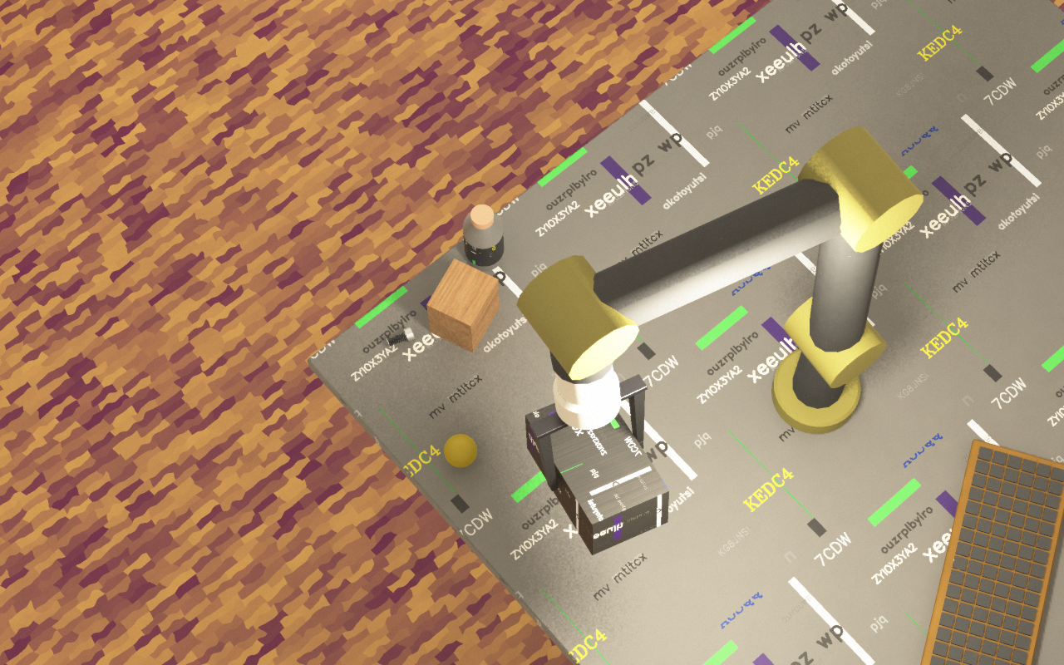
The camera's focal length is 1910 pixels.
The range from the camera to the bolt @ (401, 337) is 8.2 feet.
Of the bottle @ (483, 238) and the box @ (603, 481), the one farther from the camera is the bottle.
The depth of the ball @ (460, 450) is 7.9 feet.
